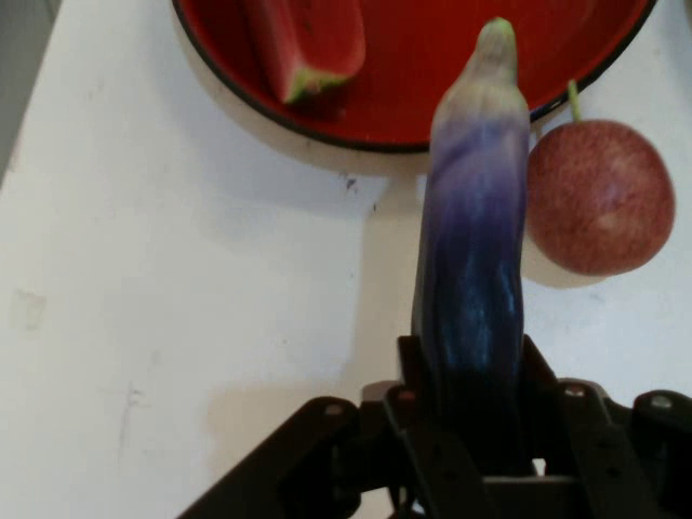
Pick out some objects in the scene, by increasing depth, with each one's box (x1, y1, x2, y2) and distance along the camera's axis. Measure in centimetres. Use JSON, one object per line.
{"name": "red round fruit", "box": [527, 120, 675, 276], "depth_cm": 25.7}
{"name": "watermelon slice", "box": [242, 0, 365, 104], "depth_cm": 26.1}
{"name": "red plate", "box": [173, 0, 655, 151], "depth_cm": 33.1}

